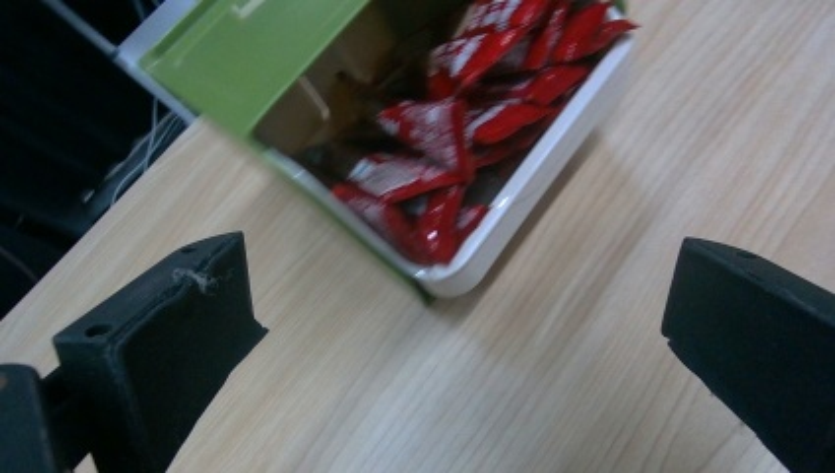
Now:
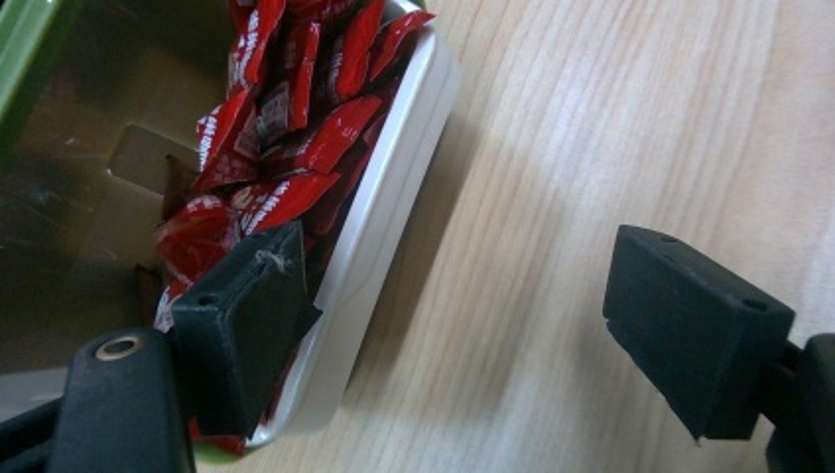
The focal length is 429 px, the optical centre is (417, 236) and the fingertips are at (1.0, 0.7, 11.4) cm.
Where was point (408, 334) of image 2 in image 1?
[509, 264]
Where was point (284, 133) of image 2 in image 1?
[509, 70]
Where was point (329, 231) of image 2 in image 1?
[526, 147]
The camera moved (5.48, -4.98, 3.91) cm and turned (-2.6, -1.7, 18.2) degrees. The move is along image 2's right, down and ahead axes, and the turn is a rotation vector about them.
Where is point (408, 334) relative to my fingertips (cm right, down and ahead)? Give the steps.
In image 1: (509, 264)
Lens distortion: small
Without the rotation = (509, 264) rotated by (2.6, 1.7, -18.2) degrees = (523, 213)
Disparity in y = 213 - 334 = -121 px
Pixels from centre = 213 - 236 = -23 px
Depth = (focal length * move down - pixels from centre * move ahead) / disparity = (429 * (-4.98) - (-23) * 3.91) / (-121) = (-2136.42 - (-89.93)) / (-121) = -2046.49 / (-121) = 16.9 cm
Right of the camera = (x - centre x) * depth / focal length = (408 - 417) * 16.9 / 429 = -0.4 cm
Down from the camera = (y - centre y) * depth / focal length = (334 - 236) * 16.9 / 429 = 3.9 cm
Offset = (right, down, depth) - fingertips = (-0.4, 3.9, 16.9) - (1.0, 0.7, 11.4) = (-1.4, 3.2, 5.5) cm
Between the fingers? no
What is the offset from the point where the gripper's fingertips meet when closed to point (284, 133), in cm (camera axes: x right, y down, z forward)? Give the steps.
In image 1: (509, 70)
Lens distortion: small
Without the rotation = (509, 70) rotated by (2.6, 1.7, -18.2) degrees = (463, 23)
Disparity in x = 463 - 284 = 179 px
Pixels from centre = 463 - 417 = 46 px
Depth = (focal length * move right - pixels from centre * move ahead) / disparity = (429 * 5.48 - 46 * 3.91) / 179 = (2350.92 - 179.86) / 179 = 2171.06 / 179 = 12.1 cm
Right of the camera = (x - centre x) * depth / focal length = (284 - 417) * 12.1 / 429 = -3.8 cm
Down from the camera = (y - centre y) * depth / focal length = (133 - 236) * 12.1 / 429 = -2.9 cm
Offset = (right, down, depth) - fingertips = (-3.8, -2.9, 12.1) - (1.0, 0.7, 11.4) = (-4.8, -3.6, 0.7) cm
Between the fingers? no
